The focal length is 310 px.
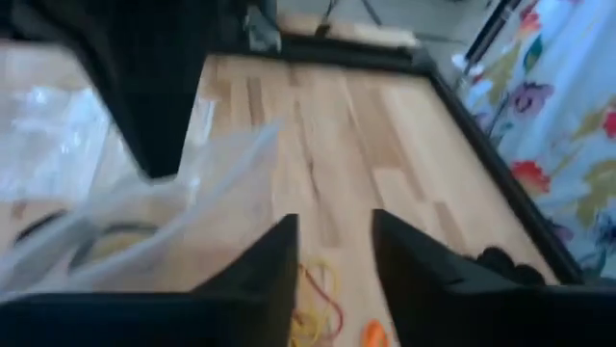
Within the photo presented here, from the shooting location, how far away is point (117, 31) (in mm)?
103

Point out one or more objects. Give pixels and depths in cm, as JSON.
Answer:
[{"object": "bag", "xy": [144, 212], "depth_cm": 29.4}]

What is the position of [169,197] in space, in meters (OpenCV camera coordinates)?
(-0.135, 0.023, 0.311)

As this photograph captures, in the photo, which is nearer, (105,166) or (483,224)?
(105,166)

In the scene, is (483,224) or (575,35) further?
(575,35)

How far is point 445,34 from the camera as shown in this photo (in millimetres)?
2846

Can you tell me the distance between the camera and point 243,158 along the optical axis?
365mm

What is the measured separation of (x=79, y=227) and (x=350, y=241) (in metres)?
0.253

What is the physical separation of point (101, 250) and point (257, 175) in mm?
162

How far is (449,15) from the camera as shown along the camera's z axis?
3.172 metres

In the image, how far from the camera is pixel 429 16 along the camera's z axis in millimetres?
3031

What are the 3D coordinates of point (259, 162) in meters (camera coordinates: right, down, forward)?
(-0.054, -0.013, 0.366)

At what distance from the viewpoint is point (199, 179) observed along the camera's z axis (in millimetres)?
332

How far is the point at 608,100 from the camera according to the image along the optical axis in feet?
3.101

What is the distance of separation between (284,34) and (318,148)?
0.827 ft

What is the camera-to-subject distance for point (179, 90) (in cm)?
12.2

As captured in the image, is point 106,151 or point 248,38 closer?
point 106,151

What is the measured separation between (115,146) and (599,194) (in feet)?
4.169
